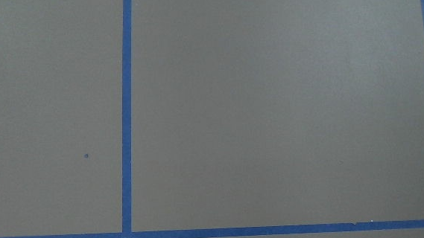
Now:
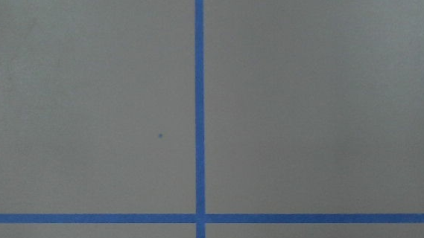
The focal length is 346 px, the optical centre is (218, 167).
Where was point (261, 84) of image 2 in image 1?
[185, 105]
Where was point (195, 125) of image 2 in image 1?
[120, 145]
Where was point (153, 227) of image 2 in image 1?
out of view
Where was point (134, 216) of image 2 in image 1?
[58, 237]
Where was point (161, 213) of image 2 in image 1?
[86, 233]
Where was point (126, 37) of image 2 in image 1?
[48, 56]
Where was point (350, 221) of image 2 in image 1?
[267, 233]
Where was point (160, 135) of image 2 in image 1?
[85, 155]
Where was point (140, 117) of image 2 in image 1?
[63, 137]
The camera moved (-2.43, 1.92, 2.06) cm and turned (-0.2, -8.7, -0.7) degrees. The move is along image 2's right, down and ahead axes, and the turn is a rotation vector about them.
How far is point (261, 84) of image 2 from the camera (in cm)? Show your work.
Match in image 1: (185, 105)
Lens distortion: small
Corrected for the turn = (185, 105) rotated by (0.2, 8.7, 0.7) degrees = (238, 104)
Shift in x = 238 - 261 = -23 px
Pixels from centre = 238 - 218 = 20 px
Depth = (focal length * move right - pixels from centre * move ahead) / shift = (346 * (-2.43) - 20 * 2.06) / (-23) = (-840.78 - 41.2) / (-23) = -881.98 / (-23) = 38.3 cm
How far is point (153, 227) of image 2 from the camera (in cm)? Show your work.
Match in image 1: out of view, so can't triangulate
Depth ≈ 37.6 cm
